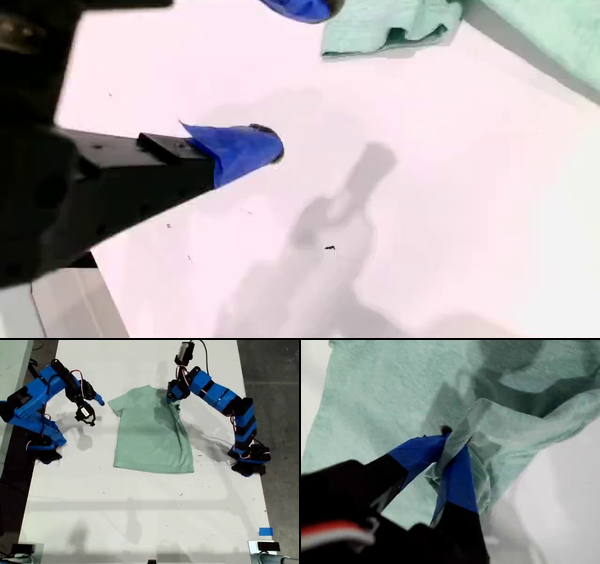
Distance to the spot at (530, 557) exceeds distance to the spot at (598, 474) by how much? Roughly is fine.
Answer:
0.04 meters.
Estimate the distance that separates the spot at (577, 484) and the spot at (526, 493). Roughly is fine.
Answer:
0.04 meters.
Quick one: depth of the spot at (546, 536)? Roughly is fine.
Answer:
0.22 meters.
Is the spot at (526, 493) less than 0.5 meters away from where the picture was taken?
Answer:
Yes.
What's the depth of the spot at (549, 524) in this frame? Roughly is fine.
Answer:
0.22 meters.
distance from camera to the spot at (577, 484)? Roughly is fine.
Answer:
0.20 meters.
What depth does the camera see the spot at (554, 486) at? Roughly is fine.
Answer:
0.21 meters.
